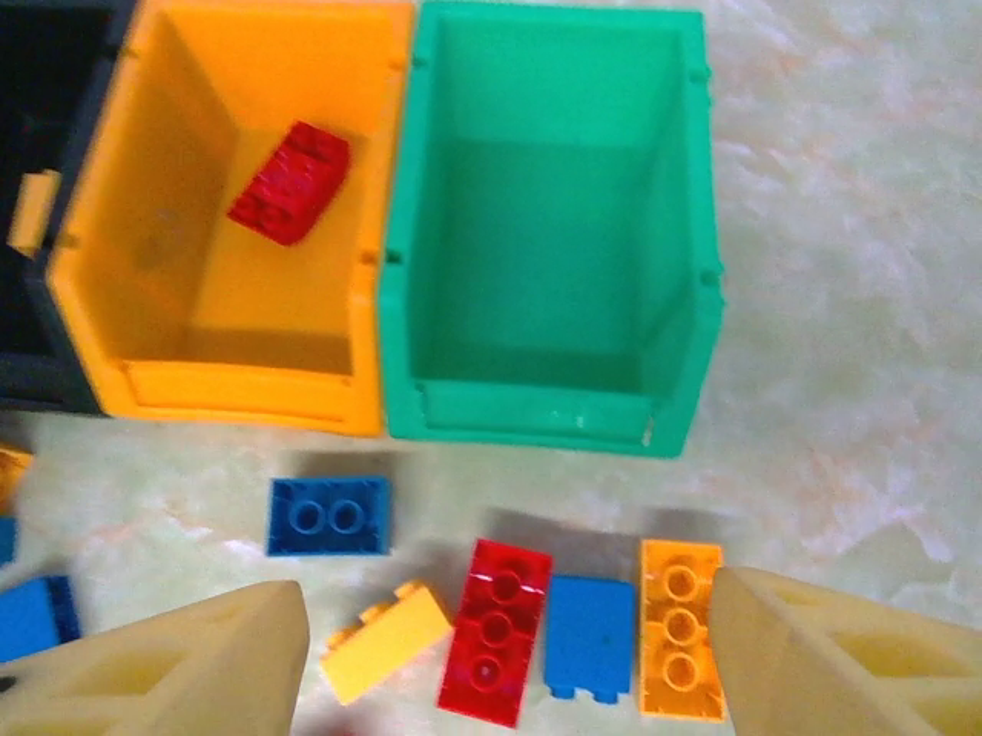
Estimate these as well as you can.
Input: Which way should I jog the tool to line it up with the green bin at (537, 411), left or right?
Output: right
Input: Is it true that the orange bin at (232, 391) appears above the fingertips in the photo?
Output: yes
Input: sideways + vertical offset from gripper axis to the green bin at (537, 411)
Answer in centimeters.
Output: right by 1.5 cm and down by 4.3 cm
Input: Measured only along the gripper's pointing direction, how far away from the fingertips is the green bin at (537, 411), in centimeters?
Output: approximately 13.9 cm
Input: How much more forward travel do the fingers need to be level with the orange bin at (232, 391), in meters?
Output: approximately 0.148 m
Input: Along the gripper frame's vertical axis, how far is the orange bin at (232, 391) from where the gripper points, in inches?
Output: down by 1.5 in
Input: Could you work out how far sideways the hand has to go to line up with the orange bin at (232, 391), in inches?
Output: left by 4.3 in
